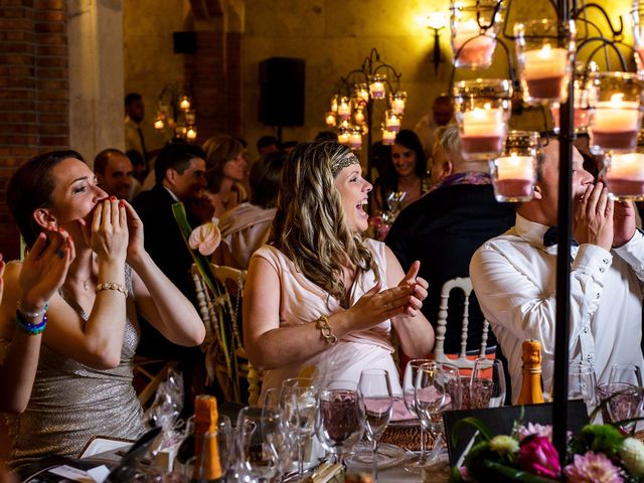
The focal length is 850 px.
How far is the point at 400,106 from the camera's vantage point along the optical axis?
7738mm

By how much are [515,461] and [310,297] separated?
1439mm

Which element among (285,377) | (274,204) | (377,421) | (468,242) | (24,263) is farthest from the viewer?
(274,204)

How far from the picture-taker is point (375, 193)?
22.0 feet

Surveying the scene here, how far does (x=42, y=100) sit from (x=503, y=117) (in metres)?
4.60

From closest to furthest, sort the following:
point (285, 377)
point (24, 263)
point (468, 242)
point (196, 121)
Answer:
point (24, 263)
point (285, 377)
point (468, 242)
point (196, 121)

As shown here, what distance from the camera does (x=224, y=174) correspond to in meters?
5.86

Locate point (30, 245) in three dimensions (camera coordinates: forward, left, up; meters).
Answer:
(2.54, 0.87, -0.01)

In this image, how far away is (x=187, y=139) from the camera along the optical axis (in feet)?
38.9

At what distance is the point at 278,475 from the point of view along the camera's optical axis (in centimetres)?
161

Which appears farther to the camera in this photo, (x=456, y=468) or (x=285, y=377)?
(x=285, y=377)

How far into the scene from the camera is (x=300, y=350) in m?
2.60

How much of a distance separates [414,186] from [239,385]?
2.69 metres

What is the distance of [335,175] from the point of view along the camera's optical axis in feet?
9.20

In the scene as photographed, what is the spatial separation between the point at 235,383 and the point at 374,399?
245cm

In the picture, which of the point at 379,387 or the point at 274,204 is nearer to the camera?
the point at 379,387

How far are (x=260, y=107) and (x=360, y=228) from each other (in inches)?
370

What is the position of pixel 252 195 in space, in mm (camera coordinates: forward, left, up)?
(4945, 406, 266)

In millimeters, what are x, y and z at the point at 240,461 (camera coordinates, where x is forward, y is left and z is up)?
(1438, 137, -371)

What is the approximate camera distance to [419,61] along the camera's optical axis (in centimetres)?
1155

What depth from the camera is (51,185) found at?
8.05ft

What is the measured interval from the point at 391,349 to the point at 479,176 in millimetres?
1382

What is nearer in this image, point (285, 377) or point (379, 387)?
point (379, 387)
